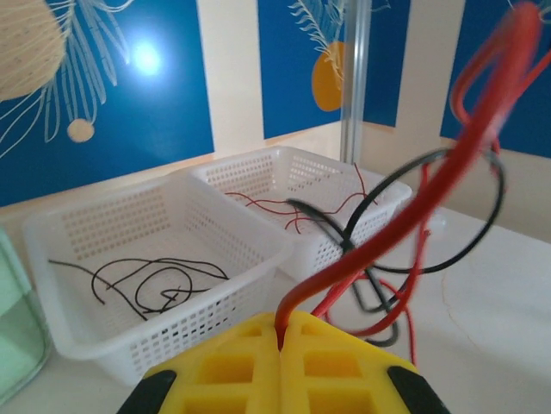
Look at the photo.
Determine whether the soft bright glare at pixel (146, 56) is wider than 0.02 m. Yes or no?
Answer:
yes
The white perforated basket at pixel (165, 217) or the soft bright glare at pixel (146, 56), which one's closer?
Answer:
the soft bright glare
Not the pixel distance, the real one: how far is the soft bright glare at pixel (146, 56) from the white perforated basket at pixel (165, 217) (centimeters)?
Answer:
~27.9 cm
